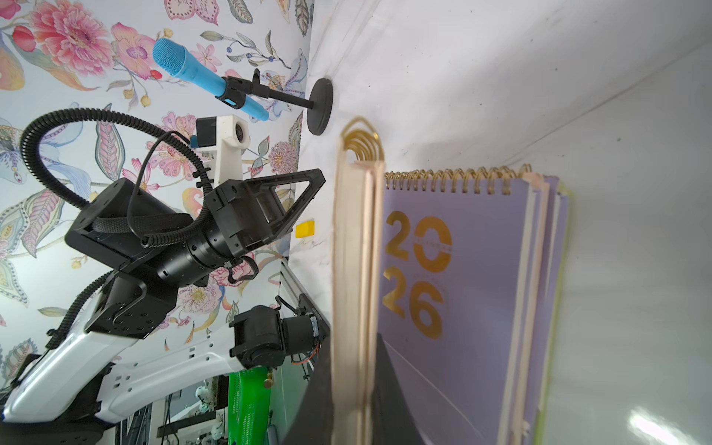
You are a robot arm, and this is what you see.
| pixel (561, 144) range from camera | 0.17 m |
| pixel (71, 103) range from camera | 0.52 m |
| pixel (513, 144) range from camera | 0.19 m |
